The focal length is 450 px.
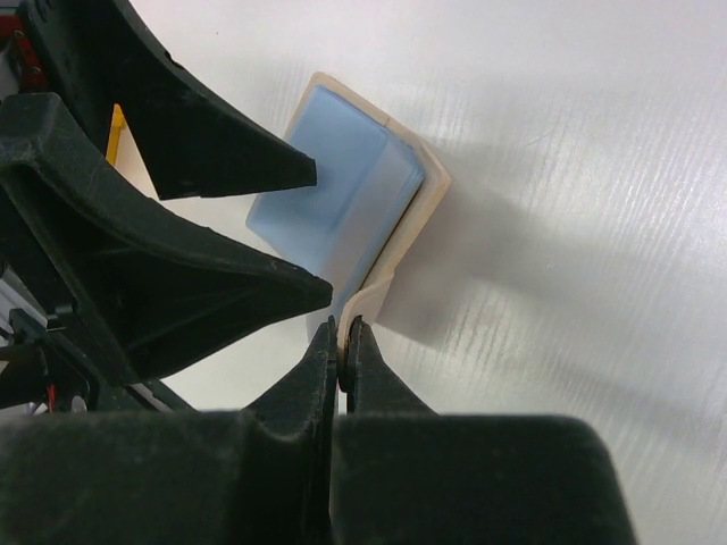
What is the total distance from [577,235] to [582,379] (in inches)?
2.40

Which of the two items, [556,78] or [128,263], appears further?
[556,78]

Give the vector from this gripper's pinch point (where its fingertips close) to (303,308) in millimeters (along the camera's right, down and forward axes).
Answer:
(-19, -6, 31)

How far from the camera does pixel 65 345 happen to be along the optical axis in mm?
460

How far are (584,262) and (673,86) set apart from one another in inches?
2.85

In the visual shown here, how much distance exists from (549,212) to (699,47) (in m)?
0.077

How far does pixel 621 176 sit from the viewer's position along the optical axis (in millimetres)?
175

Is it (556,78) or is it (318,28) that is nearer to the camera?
(556,78)

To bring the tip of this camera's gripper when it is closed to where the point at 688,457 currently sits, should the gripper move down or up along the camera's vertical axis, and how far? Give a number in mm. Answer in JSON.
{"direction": "down", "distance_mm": 50}

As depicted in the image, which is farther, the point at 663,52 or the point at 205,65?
the point at 205,65

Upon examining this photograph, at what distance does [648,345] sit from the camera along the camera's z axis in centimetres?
17.3

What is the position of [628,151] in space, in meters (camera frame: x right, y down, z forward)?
(0.103, -0.049, 0.174)

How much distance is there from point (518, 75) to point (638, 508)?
188mm

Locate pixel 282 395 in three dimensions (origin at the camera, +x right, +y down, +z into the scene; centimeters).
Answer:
(-1.7, 2.4, 8.8)

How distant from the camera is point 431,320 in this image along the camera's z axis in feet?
0.737

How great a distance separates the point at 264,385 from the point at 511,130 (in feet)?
0.706

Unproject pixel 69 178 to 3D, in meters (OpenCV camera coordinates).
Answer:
(-0.063, -0.020, 0.094)

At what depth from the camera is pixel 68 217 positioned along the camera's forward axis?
0.106m

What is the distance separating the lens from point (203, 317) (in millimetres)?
163

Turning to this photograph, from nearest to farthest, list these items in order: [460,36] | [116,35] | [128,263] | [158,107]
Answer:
[128,263], [116,35], [158,107], [460,36]

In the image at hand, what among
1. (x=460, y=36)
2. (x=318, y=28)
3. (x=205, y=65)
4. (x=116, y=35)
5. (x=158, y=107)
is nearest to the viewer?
(x=116, y=35)

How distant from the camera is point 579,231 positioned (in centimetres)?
18.5

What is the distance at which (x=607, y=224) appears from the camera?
0.179 m

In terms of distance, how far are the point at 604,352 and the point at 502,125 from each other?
0.107 m

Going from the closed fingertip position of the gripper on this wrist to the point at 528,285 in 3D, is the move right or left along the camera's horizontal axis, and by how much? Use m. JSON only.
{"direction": "right", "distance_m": 0.078}

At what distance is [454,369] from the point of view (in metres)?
0.219

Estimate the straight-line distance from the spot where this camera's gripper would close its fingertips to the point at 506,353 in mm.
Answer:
91
